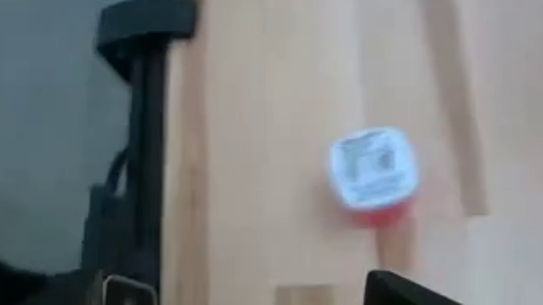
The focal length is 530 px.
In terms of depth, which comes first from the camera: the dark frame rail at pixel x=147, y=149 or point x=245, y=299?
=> point x=245, y=299
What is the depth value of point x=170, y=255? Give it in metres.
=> approx. 0.25 m
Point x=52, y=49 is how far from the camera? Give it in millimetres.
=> approx. 1379 mm
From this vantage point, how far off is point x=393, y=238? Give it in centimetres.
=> approx. 24 cm
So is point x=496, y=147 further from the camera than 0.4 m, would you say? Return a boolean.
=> false
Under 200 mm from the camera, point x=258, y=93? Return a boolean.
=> false
